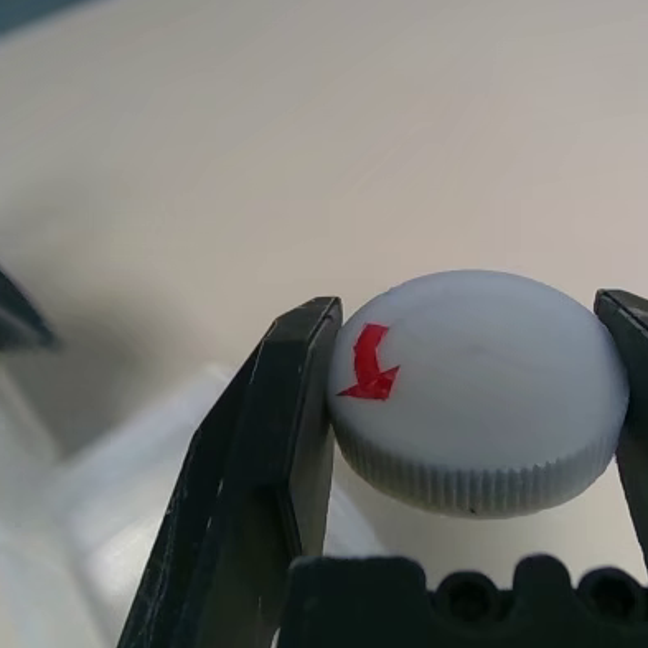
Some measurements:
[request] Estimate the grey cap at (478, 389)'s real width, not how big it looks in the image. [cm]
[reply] I'd say 4.8 cm.
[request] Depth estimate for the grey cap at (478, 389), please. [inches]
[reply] Around 4.1 in.
